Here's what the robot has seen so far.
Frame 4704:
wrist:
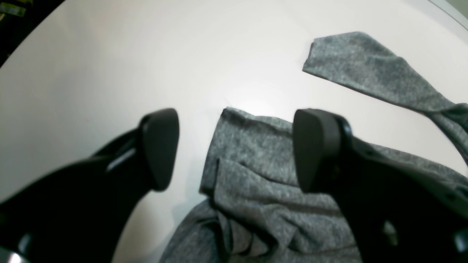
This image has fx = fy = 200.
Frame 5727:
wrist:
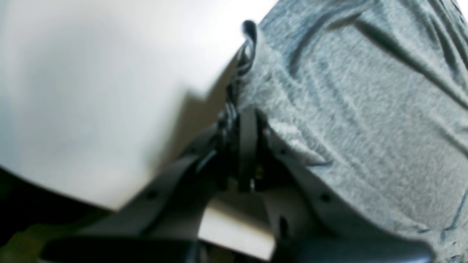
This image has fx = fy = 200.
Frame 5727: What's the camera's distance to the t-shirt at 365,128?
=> About 21.3 cm from the camera.
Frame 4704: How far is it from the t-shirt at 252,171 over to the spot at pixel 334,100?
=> Roughly 14.6 cm in a straight line.
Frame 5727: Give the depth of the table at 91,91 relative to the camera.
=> Around 13.6 cm.
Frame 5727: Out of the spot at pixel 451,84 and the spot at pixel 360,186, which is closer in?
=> The spot at pixel 360,186 is closer.
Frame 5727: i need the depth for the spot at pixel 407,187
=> Maybe 23.9 cm.
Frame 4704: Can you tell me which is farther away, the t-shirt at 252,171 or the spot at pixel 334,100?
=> That's the spot at pixel 334,100.
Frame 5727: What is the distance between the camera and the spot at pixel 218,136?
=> The spot at pixel 218,136 sits about 9.6 cm away.
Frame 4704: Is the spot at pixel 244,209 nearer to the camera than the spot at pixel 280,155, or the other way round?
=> The spot at pixel 244,209.
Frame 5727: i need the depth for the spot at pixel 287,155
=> 8.3 cm or so.
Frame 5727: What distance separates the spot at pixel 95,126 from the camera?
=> 13.8 cm.
